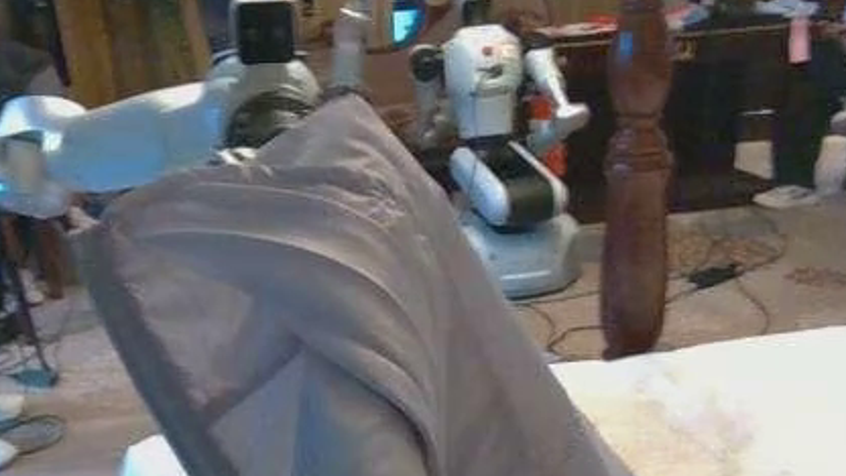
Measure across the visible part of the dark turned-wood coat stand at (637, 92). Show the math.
Real span ≈ 7.2 cm
Endpoints: (610, 92), (667, 94)
Apparent span = √((667 - 610)² + (94 - 92)²) = 57 px
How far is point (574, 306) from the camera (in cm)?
271.3
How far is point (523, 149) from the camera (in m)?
2.863
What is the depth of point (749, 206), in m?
3.615
